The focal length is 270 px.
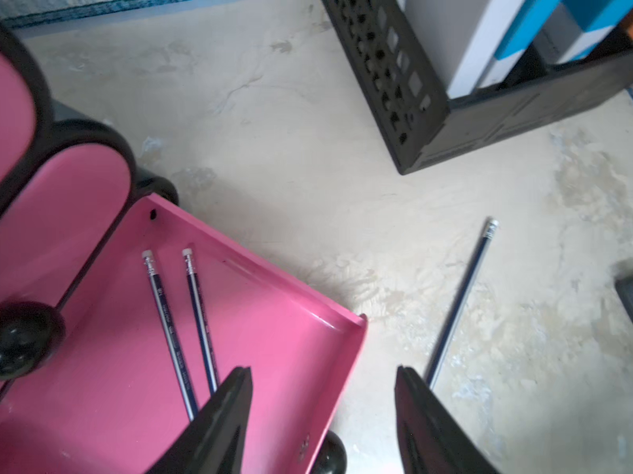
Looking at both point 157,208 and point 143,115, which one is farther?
point 143,115

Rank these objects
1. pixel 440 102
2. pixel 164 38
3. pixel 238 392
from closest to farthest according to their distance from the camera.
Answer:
pixel 238 392
pixel 440 102
pixel 164 38

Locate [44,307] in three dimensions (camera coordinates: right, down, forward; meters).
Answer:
(-0.123, 0.030, 0.127)

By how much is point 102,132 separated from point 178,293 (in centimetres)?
11.8

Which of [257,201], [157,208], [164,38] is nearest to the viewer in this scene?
[157,208]

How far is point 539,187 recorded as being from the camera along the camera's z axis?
0.832 feet

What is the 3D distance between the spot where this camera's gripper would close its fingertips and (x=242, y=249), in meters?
0.12

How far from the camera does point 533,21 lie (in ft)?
0.46

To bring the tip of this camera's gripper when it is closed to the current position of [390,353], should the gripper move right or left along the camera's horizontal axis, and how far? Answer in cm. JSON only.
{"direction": "right", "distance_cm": 5.5}

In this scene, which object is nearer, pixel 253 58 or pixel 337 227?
pixel 337 227

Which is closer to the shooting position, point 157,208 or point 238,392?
point 238,392

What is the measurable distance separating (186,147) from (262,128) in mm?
69

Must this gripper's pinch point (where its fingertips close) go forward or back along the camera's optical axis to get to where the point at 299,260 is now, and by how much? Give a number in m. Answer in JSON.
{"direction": "forward", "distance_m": 0.129}

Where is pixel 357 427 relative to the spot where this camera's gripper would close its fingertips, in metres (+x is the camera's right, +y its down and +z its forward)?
(0.026, 0.084, 0.102)

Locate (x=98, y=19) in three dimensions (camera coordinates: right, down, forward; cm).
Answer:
(-21.9, -20.6, 27.3)

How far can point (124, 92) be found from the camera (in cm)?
25.3

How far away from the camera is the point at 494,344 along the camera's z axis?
21.7 cm

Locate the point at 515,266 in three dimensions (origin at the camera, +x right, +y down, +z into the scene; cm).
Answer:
(18.1, 2.5, 23.3)

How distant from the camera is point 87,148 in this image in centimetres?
12.5

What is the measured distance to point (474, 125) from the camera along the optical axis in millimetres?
195

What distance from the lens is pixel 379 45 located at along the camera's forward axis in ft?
0.72

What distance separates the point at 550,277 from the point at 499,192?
85 millimetres

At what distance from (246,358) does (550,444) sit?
24.6cm

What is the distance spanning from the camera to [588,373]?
0.706 feet

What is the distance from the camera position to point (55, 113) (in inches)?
4.54

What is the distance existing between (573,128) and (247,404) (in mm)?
387

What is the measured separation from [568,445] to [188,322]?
30.9 cm
